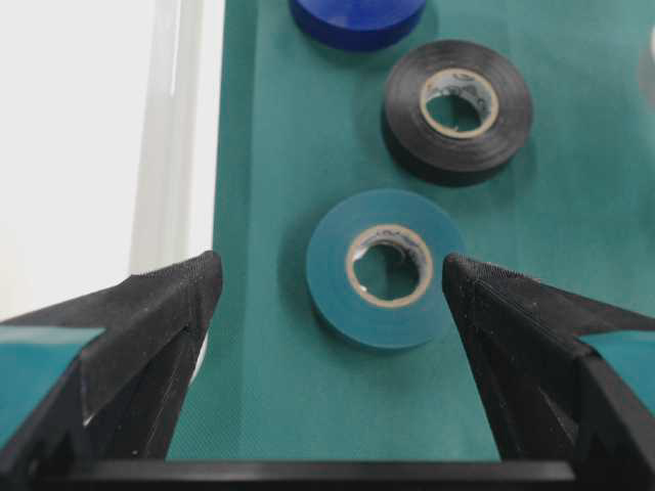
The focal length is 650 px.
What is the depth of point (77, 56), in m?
0.32
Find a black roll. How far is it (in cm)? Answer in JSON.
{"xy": [446, 155], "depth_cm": 29.7}
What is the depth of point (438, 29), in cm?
33.9
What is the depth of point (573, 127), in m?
0.32
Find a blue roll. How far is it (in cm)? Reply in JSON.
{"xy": [396, 219], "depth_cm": 28.7}
